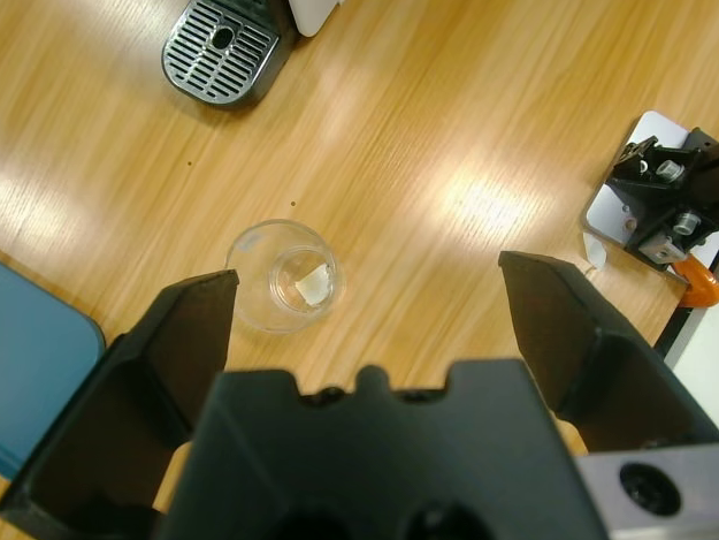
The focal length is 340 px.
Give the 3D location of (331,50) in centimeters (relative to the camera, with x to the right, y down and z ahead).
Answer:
(-2.3, -18.8, 30.8)

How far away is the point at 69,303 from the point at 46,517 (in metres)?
0.336

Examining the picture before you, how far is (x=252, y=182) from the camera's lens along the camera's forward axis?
0.305 metres

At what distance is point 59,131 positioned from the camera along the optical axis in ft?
1.051

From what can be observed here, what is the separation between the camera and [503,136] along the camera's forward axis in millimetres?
292

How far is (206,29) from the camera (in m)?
0.289

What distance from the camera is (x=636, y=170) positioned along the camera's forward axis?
25.8 cm

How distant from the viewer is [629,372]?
67mm

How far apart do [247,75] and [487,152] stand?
0.204 meters

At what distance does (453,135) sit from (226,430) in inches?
11.79

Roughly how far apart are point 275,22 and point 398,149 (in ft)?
0.432

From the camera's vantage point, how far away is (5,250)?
318 millimetres

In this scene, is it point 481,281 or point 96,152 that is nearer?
point 481,281

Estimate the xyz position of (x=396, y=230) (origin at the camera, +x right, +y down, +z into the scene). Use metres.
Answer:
(0.032, -0.033, 0.294)

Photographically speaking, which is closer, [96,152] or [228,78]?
[228,78]

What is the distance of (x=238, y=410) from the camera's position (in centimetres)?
5.0
